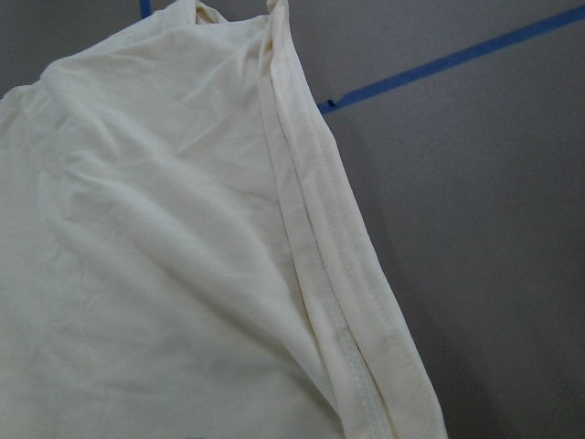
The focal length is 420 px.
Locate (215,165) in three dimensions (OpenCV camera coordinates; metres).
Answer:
(-0.056, -0.038, 0.301)

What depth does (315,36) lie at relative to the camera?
0.322 meters

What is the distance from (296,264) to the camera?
0.833ft

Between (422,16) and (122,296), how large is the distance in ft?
0.915

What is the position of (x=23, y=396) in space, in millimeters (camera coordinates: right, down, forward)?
(-165, 109, 256)

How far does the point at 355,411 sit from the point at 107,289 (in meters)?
0.168

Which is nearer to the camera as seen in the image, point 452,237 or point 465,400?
point 465,400

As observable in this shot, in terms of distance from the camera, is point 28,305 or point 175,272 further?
point 28,305

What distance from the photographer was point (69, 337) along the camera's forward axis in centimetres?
26.2

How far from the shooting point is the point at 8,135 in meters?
0.376

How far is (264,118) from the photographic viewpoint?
300 mm

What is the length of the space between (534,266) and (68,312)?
0.277 metres

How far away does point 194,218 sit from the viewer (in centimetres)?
27.3

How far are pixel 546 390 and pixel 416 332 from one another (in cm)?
6.4

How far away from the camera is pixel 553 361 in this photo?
204 millimetres

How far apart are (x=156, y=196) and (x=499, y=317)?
8.81 inches

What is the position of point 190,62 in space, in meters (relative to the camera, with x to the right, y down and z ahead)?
(-0.082, -0.124, 0.337)

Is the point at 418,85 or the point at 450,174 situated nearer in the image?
the point at 450,174

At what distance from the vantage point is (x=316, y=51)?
1.037 ft

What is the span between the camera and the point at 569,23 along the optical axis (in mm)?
268

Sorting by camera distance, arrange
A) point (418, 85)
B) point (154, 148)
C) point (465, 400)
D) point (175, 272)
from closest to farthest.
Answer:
point (465, 400)
point (175, 272)
point (418, 85)
point (154, 148)

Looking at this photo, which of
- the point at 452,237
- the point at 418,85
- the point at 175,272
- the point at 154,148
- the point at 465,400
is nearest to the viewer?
the point at 465,400

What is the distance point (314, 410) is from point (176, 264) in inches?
4.55
